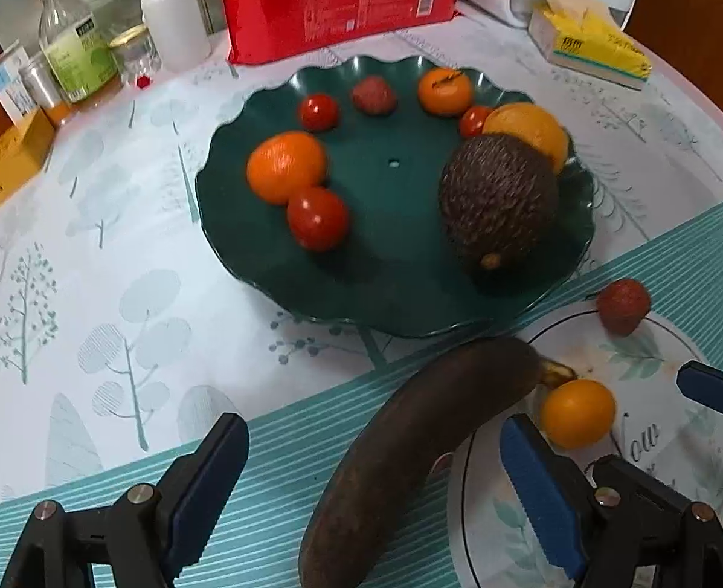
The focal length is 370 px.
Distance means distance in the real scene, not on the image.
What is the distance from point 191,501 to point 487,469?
12.6 cm

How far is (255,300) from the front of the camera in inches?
7.51

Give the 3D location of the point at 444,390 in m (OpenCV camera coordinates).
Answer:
(0.031, 0.036, 0.134)

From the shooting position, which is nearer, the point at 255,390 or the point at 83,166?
the point at 255,390

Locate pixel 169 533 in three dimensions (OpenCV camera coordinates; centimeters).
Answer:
(-4.1, 4.9, 5.9)

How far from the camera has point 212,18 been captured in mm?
400

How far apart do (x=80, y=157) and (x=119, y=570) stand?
39.0cm

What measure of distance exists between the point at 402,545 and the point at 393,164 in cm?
21.4

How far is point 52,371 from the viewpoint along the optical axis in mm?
174

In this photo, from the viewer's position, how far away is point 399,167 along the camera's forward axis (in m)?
0.225

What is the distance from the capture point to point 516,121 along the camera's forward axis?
182mm

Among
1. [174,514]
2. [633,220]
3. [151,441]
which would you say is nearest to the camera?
[174,514]

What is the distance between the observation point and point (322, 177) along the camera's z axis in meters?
0.198

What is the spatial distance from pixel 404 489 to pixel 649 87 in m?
0.550

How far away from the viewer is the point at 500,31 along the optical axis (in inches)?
14.37

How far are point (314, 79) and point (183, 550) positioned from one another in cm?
29.7

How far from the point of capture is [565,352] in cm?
17.0

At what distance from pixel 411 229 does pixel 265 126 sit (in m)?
0.132

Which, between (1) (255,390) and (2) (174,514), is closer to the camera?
(2) (174,514)

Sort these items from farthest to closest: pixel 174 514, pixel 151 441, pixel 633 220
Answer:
pixel 633 220, pixel 151 441, pixel 174 514

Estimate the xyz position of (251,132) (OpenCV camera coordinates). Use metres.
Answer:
(-0.076, -0.112, 0.233)

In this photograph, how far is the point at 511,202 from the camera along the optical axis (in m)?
0.149

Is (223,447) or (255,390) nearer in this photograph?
(223,447)
